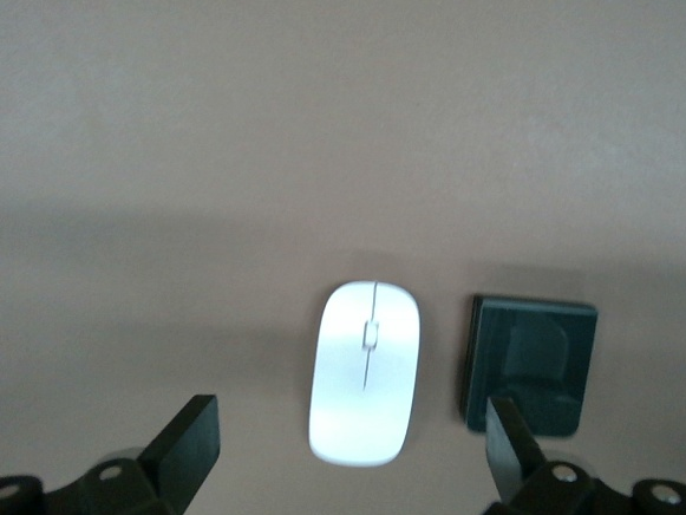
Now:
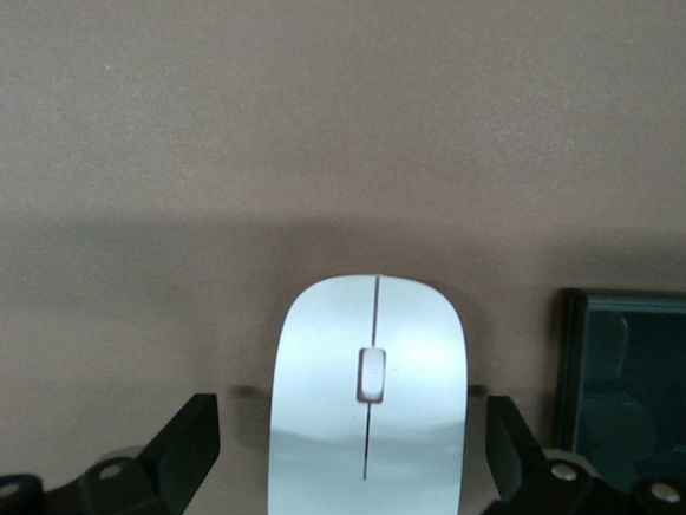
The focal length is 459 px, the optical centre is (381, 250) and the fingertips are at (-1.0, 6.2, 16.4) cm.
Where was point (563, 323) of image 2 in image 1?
[471, 314]
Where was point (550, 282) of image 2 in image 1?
[465, 288]
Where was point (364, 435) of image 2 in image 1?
[365, 366]
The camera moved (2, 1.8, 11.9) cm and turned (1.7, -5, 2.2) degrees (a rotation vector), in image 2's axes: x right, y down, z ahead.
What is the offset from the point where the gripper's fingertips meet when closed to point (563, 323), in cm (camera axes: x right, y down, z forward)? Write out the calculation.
Match in image 1: (471, 314)
Lens distortion: small
With the camera's turn undone = (471, 314) rotated by (-1.7, 5, -2.2) degrees = (517, 325)
Parallax in x = 517 - 563 = -46 px
Pixels from centre = 517 - 381 = 136 px
Depth = (focal length · move right - pixels from centre · move ahead) / parallax = (459 · 2 - 136 · 11.9) / (-46) = (918 - 1618.4) / (-46) = -700.4 / (-46) = 15.2 cm
Right of the camera = (x - centre x) · depth / focal length = (563 - 381) · 15.2 / 459 = 6.0 cm
Down from the camera = (y - centre y) · depth / focal length = (323 - 250) · 15.2 / 459 = 2.4 cm
Offset = (right, down, depth) - fingertips = (6.0, 2.4, 15.2) - (-1.0, 6.2, 16.4) = (7.0, -3.8, -1.2) cm
Between the fingers? no
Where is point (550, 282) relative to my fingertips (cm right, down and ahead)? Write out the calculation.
Match in image 1: (465, 288)
Lens distortion: small
With the camera's turn undone = (465, 288) rotated by (-1.7, 5, -2.2) degrees = (509, 299)
Parallax in x = 509 - 550 = -41 px
Pixels from centre = 509 - 381 = 128 px
Depth = (focal length · move right - pixels from centre · move ahead) / parallax = (459 · 2 - 128 · 11.9) / (-41) = (918 - 1523.2) / (-41) = -605.2 / (-41) = 14.8 cm
Right of the camera = (x - centre x) · depth / focal length = (550 - 381) · 14.8 / 459 = 5.4 cm
Down from the camera = (y - centre y) · depth / focal length = (282 - 250) · 14.8 / 459 = 1.0 cm
Offset = (right, down, depth) - fingertips = (5.4, 1.0, 14.8) - (-1.0, 6.2, 16.4) = (6.4, -5.2, -1.6) cm
Between the fingers? no
